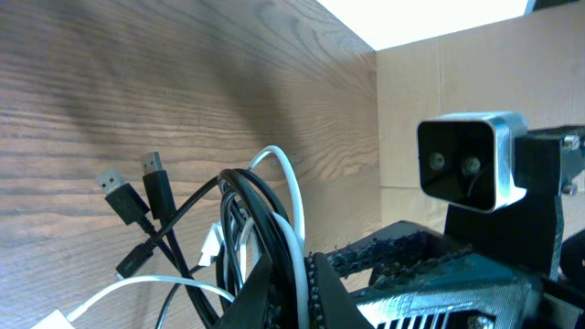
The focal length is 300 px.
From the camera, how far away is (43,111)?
21.3cm

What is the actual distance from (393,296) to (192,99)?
294 mm

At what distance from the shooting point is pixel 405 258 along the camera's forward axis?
14.4 centimetres

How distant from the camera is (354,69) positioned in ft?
2.42

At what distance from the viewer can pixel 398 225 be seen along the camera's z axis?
0.522ft

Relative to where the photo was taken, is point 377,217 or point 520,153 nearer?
point 520,153

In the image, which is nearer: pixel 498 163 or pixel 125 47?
pixel 498 163

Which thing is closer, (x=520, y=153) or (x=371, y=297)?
(x=371, y=297)

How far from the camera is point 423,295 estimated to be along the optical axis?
10.0 cm

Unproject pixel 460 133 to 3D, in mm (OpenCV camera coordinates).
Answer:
(75, -14, 134)

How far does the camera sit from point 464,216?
0.16 meters

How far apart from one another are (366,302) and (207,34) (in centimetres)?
33.9

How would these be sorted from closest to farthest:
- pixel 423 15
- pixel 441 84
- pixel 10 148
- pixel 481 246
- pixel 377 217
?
1. pixel 481 246
2. pixel 10 148
3. pixel 423 15
4. pixel 441 84
5. pixel 377 217

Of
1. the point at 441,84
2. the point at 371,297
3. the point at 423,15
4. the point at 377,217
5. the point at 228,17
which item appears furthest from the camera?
the point at 377,217

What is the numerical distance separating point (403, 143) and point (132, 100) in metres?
0.74

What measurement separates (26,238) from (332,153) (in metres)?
0.50

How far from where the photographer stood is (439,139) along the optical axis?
0.14m

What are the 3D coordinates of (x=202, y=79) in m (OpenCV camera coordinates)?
(-0.105, -0.098, 0.337)

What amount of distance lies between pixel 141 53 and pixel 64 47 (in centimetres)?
6.2

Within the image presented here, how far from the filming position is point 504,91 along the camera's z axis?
71.2cm

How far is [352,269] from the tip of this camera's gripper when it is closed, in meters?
0.04

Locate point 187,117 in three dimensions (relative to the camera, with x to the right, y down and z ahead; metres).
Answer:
(-0.115, -0.051, 0.319)

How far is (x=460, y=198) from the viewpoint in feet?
0.46

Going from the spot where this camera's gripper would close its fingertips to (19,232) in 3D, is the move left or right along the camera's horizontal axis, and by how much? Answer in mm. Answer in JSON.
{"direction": "left", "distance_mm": 188}

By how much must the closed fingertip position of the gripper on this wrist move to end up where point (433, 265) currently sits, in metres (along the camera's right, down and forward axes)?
(0.057, 0.007, 0.025)

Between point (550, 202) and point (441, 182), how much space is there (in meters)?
0.04

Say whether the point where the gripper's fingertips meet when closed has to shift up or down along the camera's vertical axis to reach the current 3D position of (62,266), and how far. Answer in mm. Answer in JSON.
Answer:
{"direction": "down", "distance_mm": 43}
